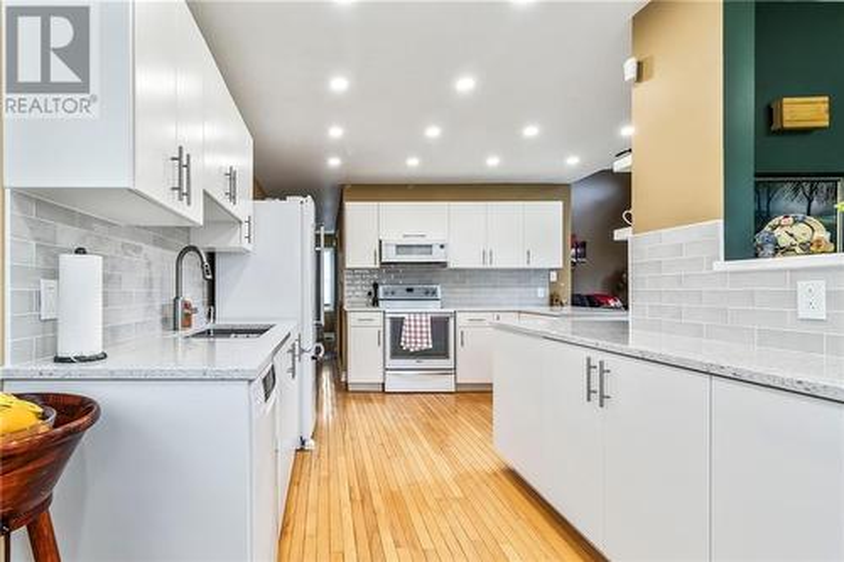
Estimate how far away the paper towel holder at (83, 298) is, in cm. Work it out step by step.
Endpoints: (76, 248), (80, 362)
Physical span ≈ 33.2 cm
Span in the image = √((80 − 76)² + (362 − 248)²) = 114 px
Focal length ≈ 490 px
Depth = focal length × physical span ÷ span in the image = 490 × 33.2 ÷ 114 = 142.7 cm
